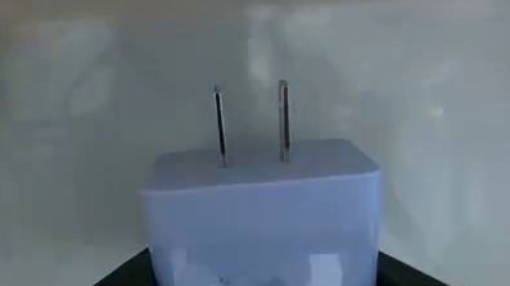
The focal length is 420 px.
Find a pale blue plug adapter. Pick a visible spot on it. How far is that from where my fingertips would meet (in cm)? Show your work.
Where the fingertips would meet: pixel (259, 263), depth: about 10.9 cm
Pale blue plug adapter: pixel (258, 271), depth: about 7.9 cm
Forward = object depth - fingertip depth = 7.9 - 10.9 = -3.0 cm
Right of the fingertips: about -0.3 cm
Down from the fingertips: about -0.4 cm
Straight-line distance = sqrt(forward^2 + right^2 + down^2) = sqrt((-3.0)^2 + (-0.3)^2 + (-0.4)^2) = 3.0 cm
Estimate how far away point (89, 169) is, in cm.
11.4
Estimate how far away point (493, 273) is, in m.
0.133
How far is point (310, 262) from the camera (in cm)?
7.9
